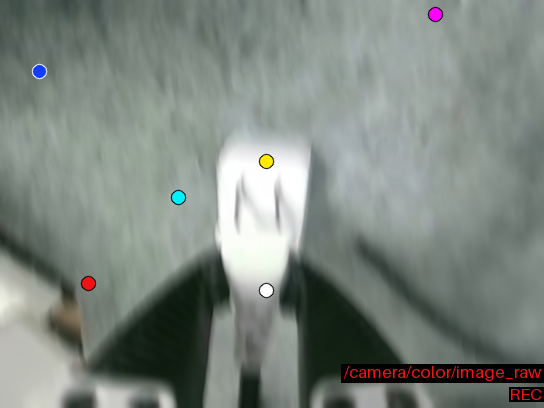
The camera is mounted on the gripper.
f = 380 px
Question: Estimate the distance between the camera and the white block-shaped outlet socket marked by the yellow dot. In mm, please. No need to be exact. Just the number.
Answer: 123

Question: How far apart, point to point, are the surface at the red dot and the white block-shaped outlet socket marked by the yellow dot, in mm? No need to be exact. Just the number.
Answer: 138

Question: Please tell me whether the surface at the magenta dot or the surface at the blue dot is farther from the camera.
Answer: surface at the blue dot

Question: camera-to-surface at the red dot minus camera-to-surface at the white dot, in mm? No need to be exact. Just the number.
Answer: 90

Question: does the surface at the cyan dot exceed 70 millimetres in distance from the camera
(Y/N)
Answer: Y

